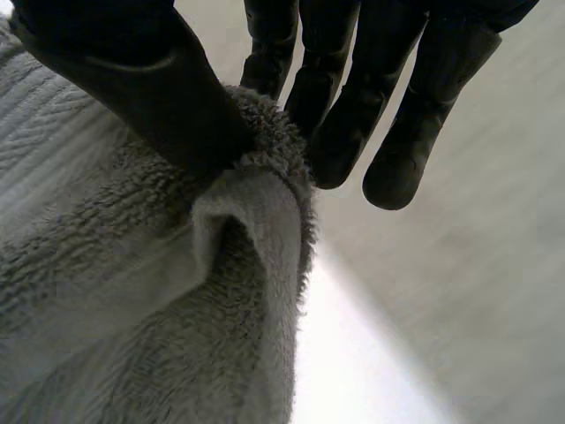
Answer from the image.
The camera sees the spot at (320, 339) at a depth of 35.1 cm.
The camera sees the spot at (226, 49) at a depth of 60.1 cm.
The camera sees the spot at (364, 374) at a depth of 35.9 cm.
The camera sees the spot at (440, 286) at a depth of 47.5 cm.
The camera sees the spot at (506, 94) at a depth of 41.4 cm.
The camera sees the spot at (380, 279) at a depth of 51.5 cm.
